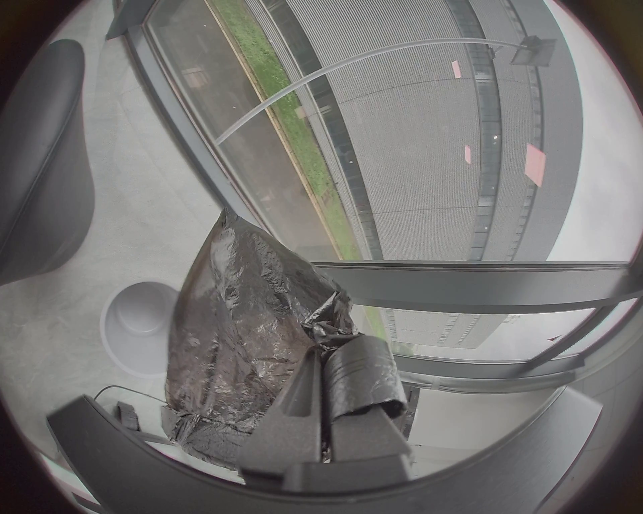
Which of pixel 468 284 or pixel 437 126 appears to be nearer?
pixel 437 126

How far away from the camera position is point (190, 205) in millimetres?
516

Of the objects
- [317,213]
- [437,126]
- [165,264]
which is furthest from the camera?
[317,213]

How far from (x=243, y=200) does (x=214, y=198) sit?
0.12m

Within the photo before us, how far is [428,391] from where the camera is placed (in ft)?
4.73

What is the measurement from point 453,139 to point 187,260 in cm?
88.7

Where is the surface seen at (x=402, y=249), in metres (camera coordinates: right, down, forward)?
(0.315, -0.032, 0.643)

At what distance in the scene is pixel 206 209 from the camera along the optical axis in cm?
57.2

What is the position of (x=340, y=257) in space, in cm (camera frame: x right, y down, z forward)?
(8.3, -0.2, 76.4)

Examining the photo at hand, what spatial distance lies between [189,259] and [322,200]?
52.7 centimetres

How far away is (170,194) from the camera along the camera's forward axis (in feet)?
1.48

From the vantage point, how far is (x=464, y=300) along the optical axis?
1.507 feet

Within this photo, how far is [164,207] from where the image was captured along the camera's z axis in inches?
17.25

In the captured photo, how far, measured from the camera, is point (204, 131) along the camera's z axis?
0.48 meters

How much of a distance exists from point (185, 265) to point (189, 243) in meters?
0.08

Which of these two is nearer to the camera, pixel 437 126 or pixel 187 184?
pixel 437 126

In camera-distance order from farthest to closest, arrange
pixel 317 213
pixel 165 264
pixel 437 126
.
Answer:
pixel 317 213 > pixel 165 264 > pixel 437 126

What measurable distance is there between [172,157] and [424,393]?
2666 mm

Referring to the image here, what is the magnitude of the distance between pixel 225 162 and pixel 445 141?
2.417 ft

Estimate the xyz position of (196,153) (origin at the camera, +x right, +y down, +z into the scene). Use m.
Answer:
(-0.444, -0.374, 0.477)

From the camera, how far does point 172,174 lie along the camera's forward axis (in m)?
0.45

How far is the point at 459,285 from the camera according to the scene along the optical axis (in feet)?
1.64

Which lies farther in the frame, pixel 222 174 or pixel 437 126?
pixel 222 174
